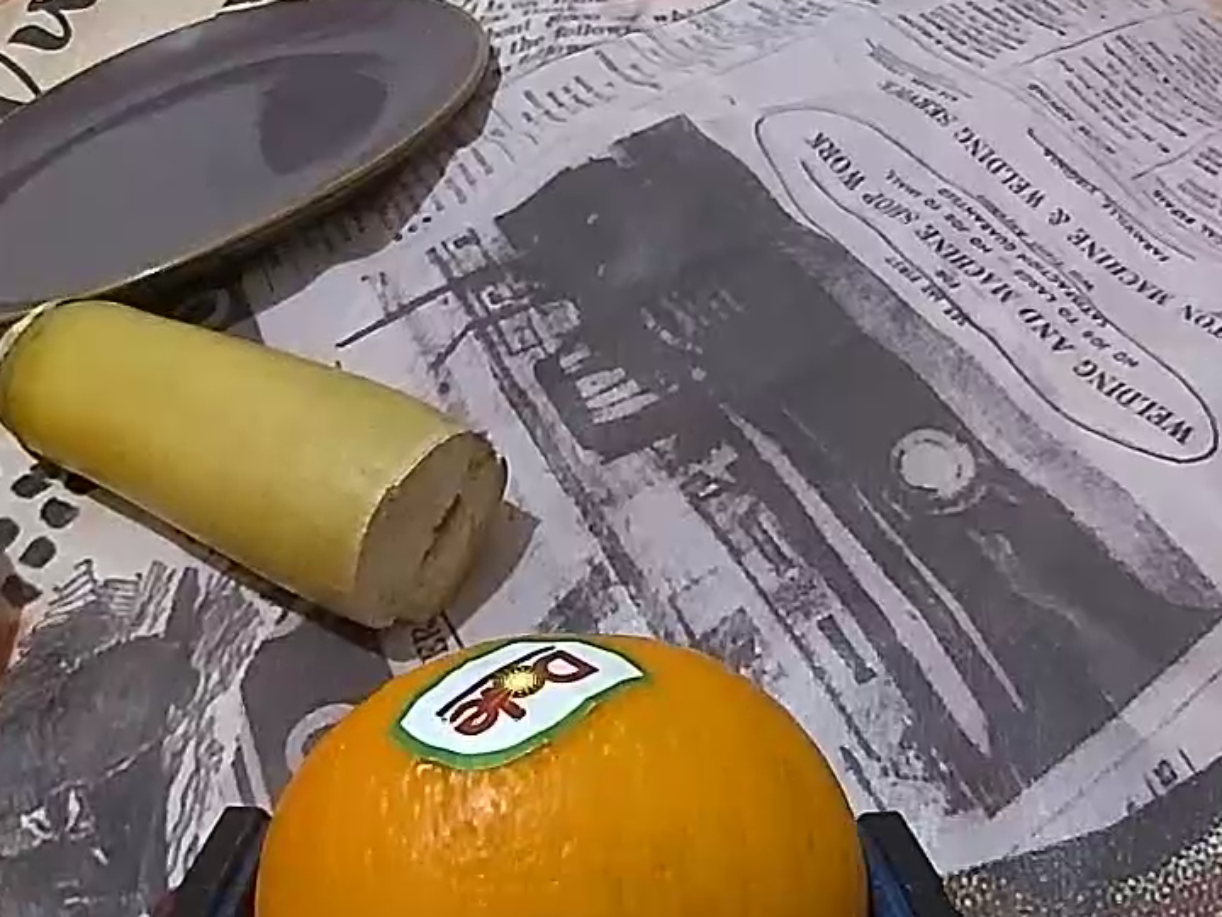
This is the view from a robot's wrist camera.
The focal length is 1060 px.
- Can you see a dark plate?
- Yes.
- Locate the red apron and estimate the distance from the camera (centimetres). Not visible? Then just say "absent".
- absent
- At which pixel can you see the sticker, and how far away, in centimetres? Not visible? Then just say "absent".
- (521, 700), 9.1 centimetres
